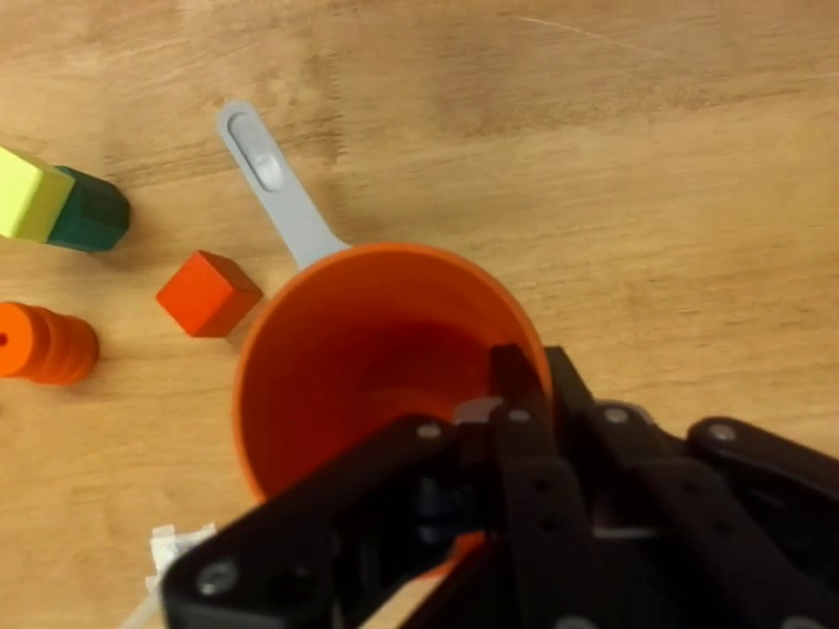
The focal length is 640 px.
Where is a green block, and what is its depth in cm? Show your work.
Pixel: (91, 212)
Opposite edges: (84, 250), (96, 177)
Size in pixels = sqrt((96 - 84)**2 + (250 - 177)**2) = 74 px
Physical size ~ 3.8 cm
Depth = focal length * physical size / size in pixels = 640 * 3.8 / 74 = 32.9 cm
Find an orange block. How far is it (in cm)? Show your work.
Pixel: (209, 293)
Opposite edges: (180, 326), (238, 265)
Size in pixels = sqrt((238 - 180)**2 + (326 - 265)**2) = 84 px
Physical size ~ 4.1 cm
Depth = focal length * physical size / size in pixels = 640 * 4.1 / 84 = 31.2 cm
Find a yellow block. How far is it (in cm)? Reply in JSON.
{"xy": [17, 194], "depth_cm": 28.2}
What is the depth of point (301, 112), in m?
0.331
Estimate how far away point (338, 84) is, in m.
0.328
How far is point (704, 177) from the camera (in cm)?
29.6
